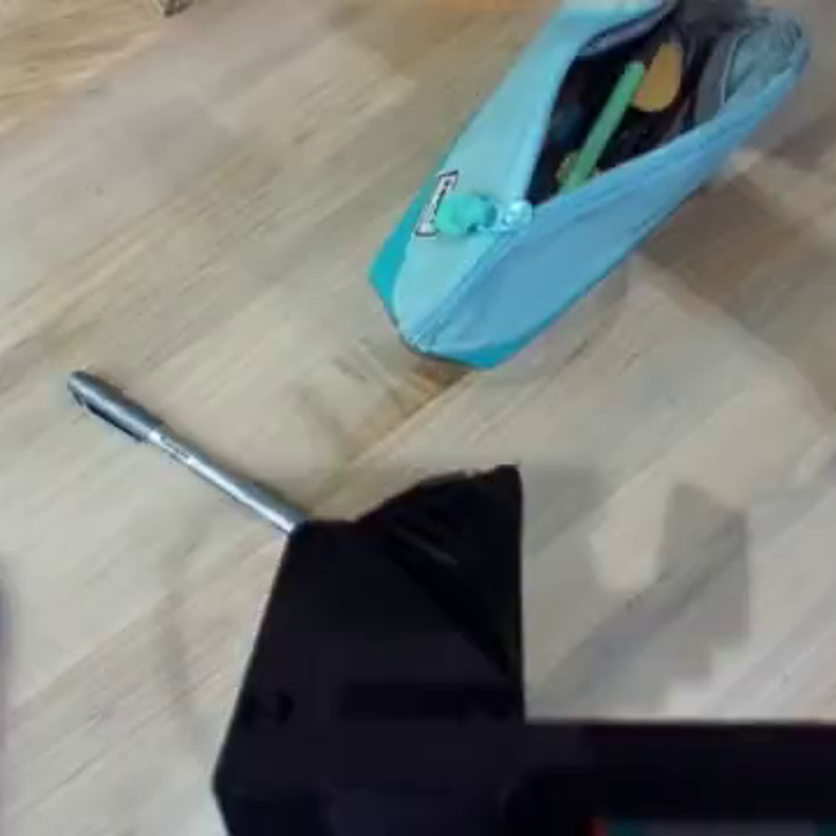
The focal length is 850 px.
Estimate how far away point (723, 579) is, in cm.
42.3
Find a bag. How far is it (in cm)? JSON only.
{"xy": [509, 240], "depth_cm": 33.4}
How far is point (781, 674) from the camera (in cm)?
42.1
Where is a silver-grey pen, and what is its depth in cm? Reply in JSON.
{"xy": [101, 398], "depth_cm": 38.6}
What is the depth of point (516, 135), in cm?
33.1
